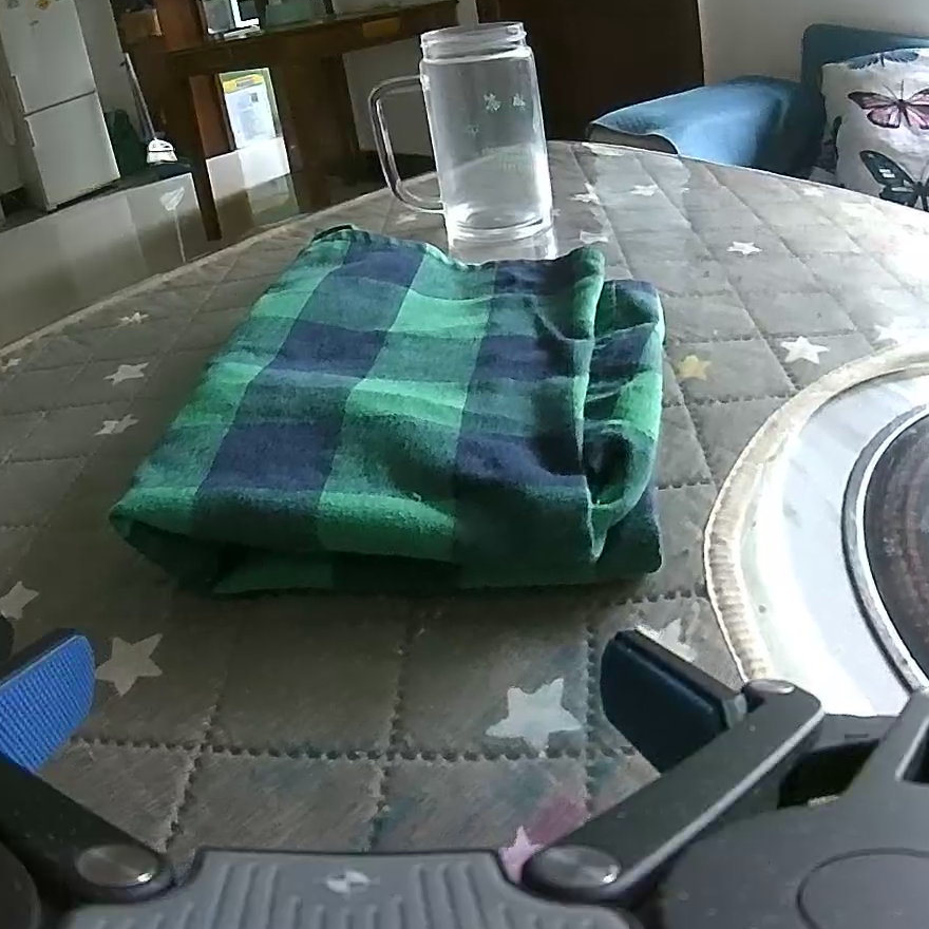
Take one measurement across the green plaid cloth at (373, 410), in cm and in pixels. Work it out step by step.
Real span ~ 17.5 cm
Edges: (182, 410), (660, 410)
Span in pixels = 660 - 182 = 478 px
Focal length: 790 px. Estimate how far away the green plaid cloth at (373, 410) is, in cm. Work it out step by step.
Distance from the camera = focal length * real span / span in pixels = 790 * 17.5 / 478 = 28.9 cm
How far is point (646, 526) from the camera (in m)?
0.227
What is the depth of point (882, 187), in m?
1.162
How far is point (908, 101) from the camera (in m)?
1.148
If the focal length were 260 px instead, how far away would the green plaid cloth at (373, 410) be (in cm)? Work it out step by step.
Distance from the camera = focal length * real span / span in pixels = 260 * 17.5 / 478 = 9.5 cm
